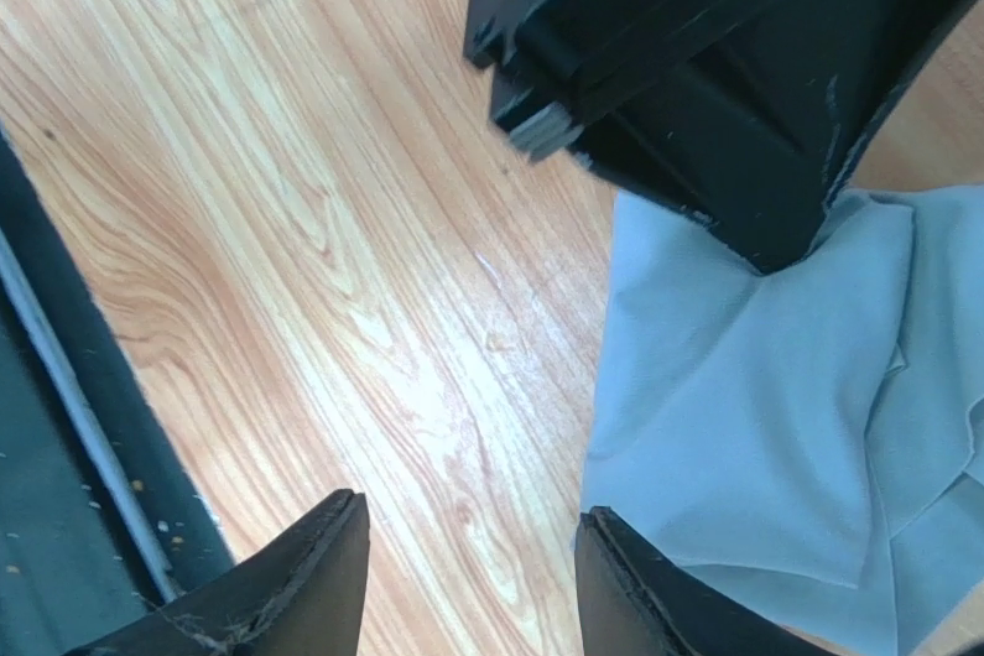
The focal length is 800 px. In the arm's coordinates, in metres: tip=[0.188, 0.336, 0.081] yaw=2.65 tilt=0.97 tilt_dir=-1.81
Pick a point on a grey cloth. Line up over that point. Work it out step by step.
Grey cloth: at (818, 390)
Going straight down, the gripper lands at: (558, 507)
Gap right in the picture ≈ 0.063 m
Gap up in the picture ≈ 0.027 m
Picture right, in the arm's axes = (cos(yaw), sin(yaw)) = (cos(2.65), sin(2.65)) = (-0.882, 0.472)
Picture up, in the arm's axes = (-sin(yaw), cos(yaw)) = (-0.472, -0.882)
Move = gap right × picture right + gap up × picture up = 0.063 × (-0.882, 0.472) + 0.027 × (-0.472, -0.882) = (-0.068, 0.006) m
Target = tip + move = (0.188, 0.336) + (-0.068, 0.006) = (0.120, 0.342) m
Distance to move = √((-0.068)² + 0.006²) = 0.068 m
Lined up before moving (within 0.02 m)? 0.068 ≥ 0.02, so no
